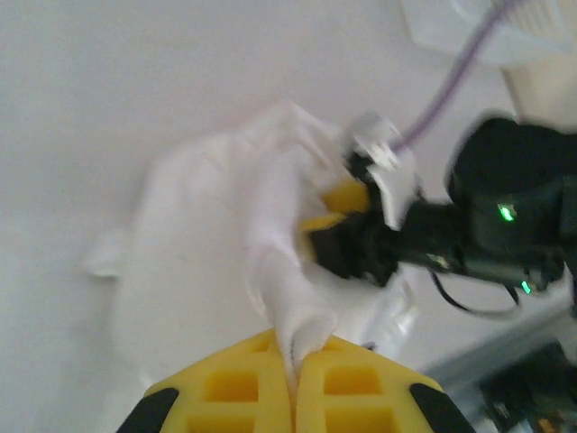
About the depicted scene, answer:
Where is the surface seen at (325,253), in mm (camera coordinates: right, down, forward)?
(32, 33, 313)

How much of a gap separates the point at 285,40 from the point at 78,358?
1.367 ft

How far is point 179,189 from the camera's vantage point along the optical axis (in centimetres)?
34.0

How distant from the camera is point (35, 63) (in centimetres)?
31.0

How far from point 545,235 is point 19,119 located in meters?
0.393

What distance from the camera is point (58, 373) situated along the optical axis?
0.260 m

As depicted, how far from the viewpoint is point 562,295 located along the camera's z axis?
1.954ft

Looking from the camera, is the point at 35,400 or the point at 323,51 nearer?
the point at 35,400

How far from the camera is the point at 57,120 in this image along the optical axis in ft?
1.003

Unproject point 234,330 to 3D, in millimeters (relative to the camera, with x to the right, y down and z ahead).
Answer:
(-50, 106, 328)

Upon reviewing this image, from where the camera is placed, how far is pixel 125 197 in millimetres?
315

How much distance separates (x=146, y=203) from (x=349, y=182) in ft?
0.633

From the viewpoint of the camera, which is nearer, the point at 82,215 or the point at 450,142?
the point at 82,215

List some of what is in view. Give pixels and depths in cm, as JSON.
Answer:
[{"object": "shirt", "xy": [198, 234], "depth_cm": 33.7}]

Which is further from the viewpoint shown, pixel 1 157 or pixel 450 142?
pixel 450 142

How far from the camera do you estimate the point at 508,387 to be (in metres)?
0.473

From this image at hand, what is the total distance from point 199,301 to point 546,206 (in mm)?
269

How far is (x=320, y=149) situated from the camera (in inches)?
16.15
